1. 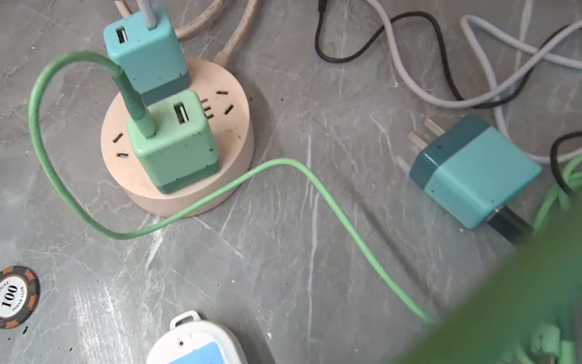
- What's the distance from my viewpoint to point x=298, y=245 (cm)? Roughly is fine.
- 23 centimeters
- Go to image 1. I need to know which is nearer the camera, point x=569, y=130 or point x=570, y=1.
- point x=569, y=130
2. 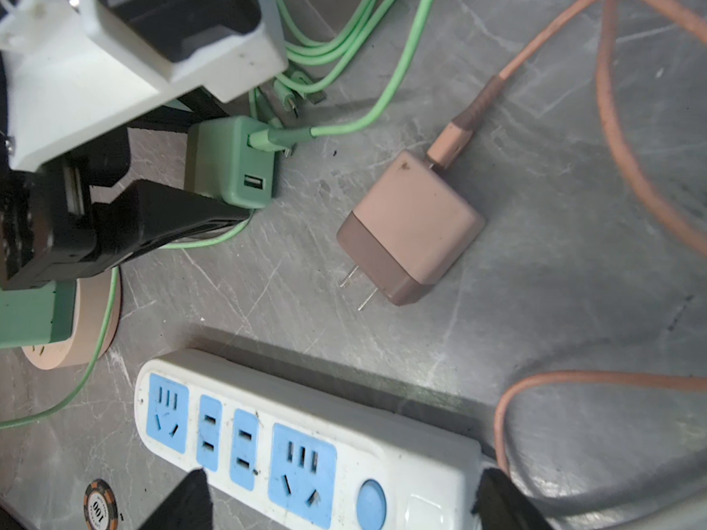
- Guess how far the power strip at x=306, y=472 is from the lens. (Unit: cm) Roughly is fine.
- 17 centimeters
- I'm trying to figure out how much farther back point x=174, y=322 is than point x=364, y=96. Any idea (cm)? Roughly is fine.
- 7 centimeters
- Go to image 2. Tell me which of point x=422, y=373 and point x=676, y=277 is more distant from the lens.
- point x=422, y=373
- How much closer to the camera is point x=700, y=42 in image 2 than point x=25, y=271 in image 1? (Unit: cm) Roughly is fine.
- 9 centimeters
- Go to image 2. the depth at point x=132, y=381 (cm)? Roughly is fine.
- 28 centimeters
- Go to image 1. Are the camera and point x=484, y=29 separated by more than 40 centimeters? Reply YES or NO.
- NO
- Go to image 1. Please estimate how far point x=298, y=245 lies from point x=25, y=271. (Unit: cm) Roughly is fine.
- 19 centimeters
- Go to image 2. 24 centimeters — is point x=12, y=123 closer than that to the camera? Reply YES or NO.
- YES
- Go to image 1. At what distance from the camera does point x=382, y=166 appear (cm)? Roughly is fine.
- 25 centimeters
